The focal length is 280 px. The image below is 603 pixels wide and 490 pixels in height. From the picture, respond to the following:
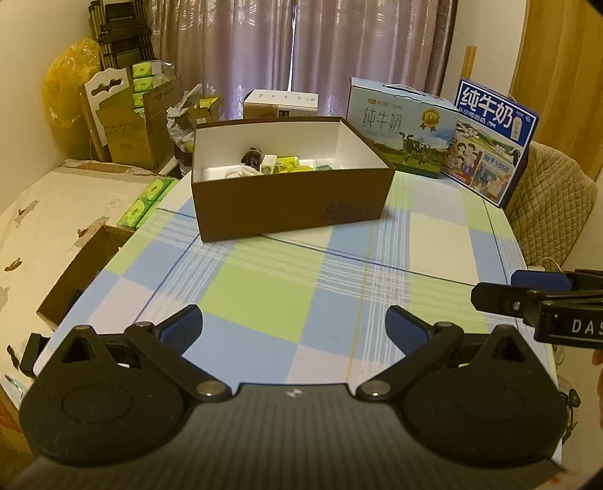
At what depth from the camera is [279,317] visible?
368mm

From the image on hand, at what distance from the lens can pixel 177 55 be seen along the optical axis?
4.757 ft

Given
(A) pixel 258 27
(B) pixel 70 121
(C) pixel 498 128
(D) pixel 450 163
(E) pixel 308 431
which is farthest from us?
(A) pixel 258 27

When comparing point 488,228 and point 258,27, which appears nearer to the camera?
point 488,228

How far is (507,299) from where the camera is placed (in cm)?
13.5

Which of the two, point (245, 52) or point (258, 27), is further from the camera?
point (245, 52)

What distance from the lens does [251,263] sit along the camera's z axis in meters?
0.437

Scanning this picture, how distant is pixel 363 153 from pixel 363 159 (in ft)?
0.042

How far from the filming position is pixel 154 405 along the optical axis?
0.049 metres

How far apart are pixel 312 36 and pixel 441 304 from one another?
4.893 feet

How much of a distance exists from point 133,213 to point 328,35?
1.311 m

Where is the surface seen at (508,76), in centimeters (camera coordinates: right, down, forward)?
(61.1, -46.3, 52.1)

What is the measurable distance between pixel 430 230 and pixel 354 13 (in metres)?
1.321

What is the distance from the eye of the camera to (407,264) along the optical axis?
0.456 metres

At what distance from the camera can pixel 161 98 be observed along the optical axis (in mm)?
1082

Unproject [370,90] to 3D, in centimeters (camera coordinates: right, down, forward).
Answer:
(17.1, -33.7, 55.6)

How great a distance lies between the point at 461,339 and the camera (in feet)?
0.260

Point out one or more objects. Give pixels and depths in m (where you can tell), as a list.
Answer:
- padded chair (550, 211)
- checked tablecloth (283, 294): 0.398 m
- bed (45, 234)
- white box (281, 104): 0.615 m
- brown open box (290, 202): 0.448 m
